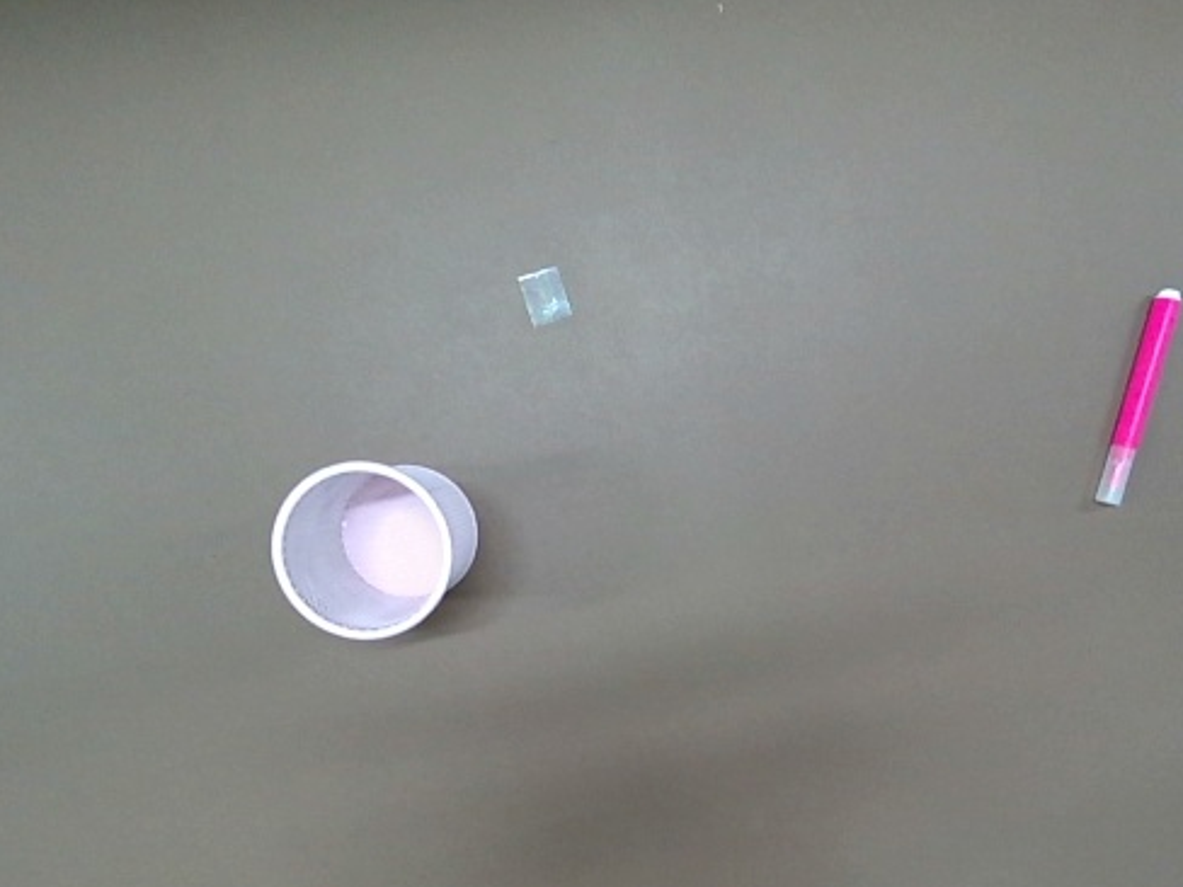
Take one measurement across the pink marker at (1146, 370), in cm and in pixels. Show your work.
Real span: about 13.3 cm
Endpoints: (1108, 505), (1171, 288)
Span in pixels = sqrt((1171 - 1108)^2 + (505 - 288)^2) = 226 px
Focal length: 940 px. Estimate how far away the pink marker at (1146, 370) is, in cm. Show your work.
Distance = focal length * real span / span in pixels = 940 * 13.3 / 226 = 55.3 cm
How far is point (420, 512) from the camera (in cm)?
55.3
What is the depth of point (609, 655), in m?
0.580
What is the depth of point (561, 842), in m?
0.596
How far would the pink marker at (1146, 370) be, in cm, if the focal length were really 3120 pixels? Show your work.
Distance = focal length * real span / span in pixels = 3120 * 13.3 / 226 = 183.6 cm
